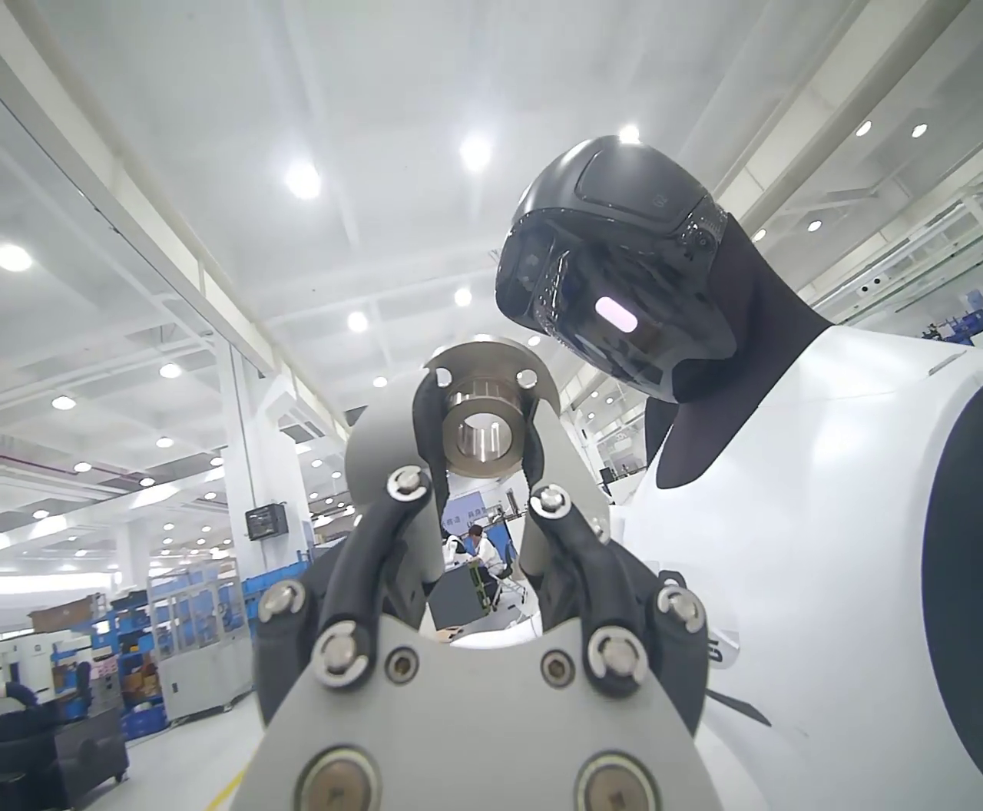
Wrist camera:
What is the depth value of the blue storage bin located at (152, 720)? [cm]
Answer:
430.9 cm
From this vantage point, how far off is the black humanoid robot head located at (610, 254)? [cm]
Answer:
27.6 cm
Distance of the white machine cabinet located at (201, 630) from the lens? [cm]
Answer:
495.2 cm
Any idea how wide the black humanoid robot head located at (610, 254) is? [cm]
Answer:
17.9 cm
